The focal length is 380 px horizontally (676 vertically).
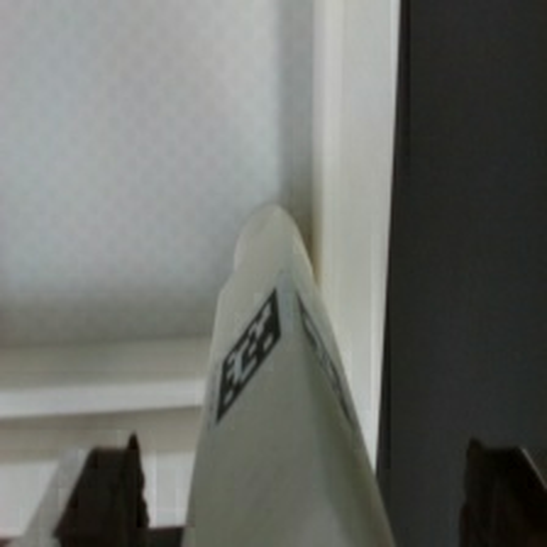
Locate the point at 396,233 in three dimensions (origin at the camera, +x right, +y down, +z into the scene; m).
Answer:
(0.057, -0.010, 0.183)

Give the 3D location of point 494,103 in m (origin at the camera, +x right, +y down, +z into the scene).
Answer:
(0.099, -0.042, 0.176)

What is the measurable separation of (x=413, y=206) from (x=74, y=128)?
0.15 metres

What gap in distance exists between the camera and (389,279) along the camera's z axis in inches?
7.35

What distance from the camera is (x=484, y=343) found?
7.75 inches

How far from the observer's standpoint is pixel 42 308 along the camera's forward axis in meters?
0.17

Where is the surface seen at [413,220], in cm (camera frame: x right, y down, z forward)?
(6.5, -1.3, 18.3)

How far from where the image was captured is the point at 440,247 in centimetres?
18.6

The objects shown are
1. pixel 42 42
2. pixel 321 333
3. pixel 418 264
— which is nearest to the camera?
pixel 321 333

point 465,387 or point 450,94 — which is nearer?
point 450,94

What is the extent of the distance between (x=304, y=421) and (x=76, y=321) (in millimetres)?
147

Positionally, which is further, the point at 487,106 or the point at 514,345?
the point at 514,345

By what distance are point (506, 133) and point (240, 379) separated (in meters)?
0.15

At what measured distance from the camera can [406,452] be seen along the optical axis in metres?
0.20

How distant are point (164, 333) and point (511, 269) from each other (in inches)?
6.68

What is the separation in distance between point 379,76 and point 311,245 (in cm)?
5.3

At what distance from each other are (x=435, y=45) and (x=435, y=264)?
5.7 cm

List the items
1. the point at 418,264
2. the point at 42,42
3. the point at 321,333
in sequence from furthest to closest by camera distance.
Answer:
the point at 418,264 > the point at 42,42 > the point at 321,333

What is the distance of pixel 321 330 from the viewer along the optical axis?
0.372 feet

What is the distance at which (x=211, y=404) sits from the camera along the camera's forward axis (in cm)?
10.0

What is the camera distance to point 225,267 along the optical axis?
179 millimetres

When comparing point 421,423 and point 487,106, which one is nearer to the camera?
point 487,106

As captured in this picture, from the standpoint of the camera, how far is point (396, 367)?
0.641ft
